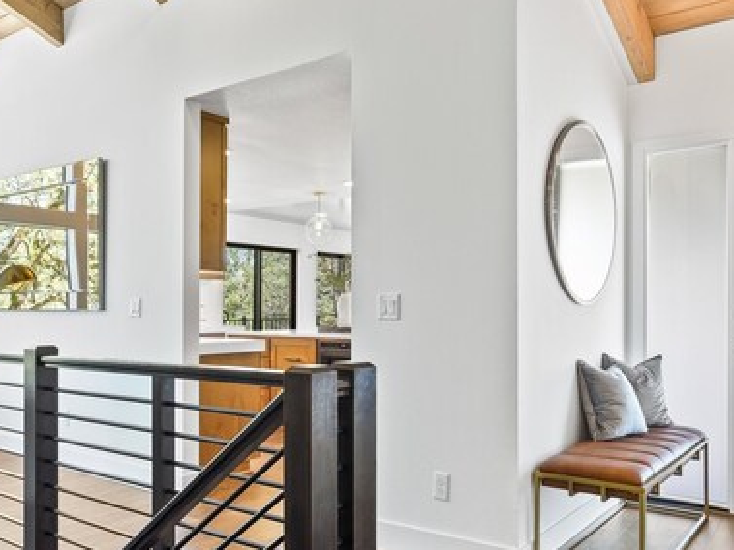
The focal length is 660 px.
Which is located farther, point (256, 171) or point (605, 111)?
point (256, 171)

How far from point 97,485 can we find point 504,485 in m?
2.61

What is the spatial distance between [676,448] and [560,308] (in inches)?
32.5

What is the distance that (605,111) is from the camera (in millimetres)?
3625

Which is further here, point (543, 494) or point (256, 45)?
point (256, 45)

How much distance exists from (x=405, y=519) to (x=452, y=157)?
1610 millimetres

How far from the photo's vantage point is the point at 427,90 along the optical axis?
293 centimetres

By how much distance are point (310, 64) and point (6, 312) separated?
3.14 m

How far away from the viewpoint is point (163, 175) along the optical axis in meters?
3.97

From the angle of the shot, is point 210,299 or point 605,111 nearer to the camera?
point 605,111

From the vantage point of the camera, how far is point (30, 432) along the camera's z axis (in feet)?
7.86

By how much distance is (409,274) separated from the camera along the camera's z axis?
9.69ft

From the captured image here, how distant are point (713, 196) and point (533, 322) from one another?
5.66 feet

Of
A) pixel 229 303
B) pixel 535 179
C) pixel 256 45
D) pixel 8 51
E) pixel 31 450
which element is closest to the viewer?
pixel 31 450

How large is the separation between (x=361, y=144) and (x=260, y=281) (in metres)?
5.89

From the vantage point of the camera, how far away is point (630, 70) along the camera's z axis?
12.7 feet

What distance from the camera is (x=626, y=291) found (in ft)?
12.8

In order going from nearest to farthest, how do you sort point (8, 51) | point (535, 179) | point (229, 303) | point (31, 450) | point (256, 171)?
1. point (31, 450)
2. point (535, 179)
3. point (8, 51)
4. point (256, 171)
5. point (229, 303)

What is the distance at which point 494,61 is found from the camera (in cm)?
274

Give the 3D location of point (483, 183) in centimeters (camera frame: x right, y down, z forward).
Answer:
(49, -38, 276)

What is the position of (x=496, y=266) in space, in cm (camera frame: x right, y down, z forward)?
(54, -3, 270)

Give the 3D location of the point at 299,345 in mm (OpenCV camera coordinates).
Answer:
(-532, 568, 5254)

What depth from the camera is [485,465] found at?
8.77 feet
